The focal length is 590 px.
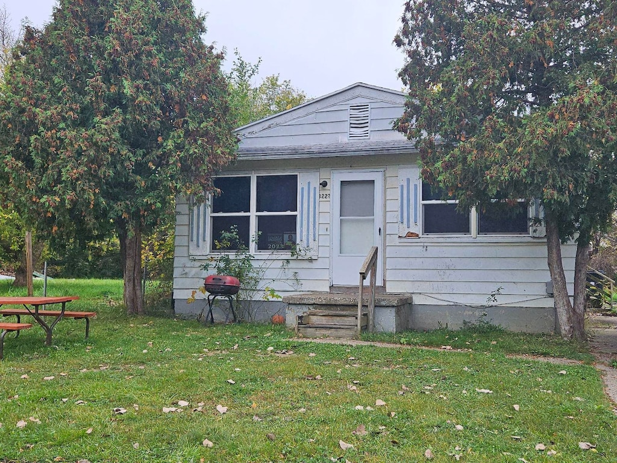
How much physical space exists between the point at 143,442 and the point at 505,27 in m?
6.18

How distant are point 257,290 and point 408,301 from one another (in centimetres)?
273

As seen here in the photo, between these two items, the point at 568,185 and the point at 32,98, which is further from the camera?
the point at 32,98

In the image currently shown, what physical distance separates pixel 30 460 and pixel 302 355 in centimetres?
383

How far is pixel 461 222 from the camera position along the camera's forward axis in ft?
32.4

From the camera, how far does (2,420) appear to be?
13.6 ft

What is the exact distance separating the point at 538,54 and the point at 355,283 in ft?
15.5

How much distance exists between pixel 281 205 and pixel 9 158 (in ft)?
14.7

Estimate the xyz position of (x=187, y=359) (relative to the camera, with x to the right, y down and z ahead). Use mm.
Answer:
(-1376, 1445, 6680)

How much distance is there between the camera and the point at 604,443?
3910mm

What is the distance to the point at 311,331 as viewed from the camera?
8.67 metres

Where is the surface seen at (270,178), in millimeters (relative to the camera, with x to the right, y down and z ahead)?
(-695, -973, 10875)

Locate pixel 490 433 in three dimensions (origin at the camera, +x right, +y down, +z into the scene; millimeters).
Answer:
(1255, 1392, 4059)

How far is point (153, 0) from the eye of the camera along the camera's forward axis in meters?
9.83

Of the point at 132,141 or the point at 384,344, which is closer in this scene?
the point at 384,344

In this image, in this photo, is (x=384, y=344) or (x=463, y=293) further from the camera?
(x=463, y=293)

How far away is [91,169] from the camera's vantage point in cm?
899

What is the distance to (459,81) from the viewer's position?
745 centimetres

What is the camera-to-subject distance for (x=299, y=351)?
726 cm

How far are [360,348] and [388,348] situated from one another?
358 mm

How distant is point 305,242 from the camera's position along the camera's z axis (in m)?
10.5

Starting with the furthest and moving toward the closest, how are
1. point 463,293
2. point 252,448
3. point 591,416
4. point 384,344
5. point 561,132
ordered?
point 463,293 > point 384,344 > point 561,132 > point 591,416 > point 252,448

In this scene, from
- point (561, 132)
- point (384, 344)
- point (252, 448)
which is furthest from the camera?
point (384, 344)
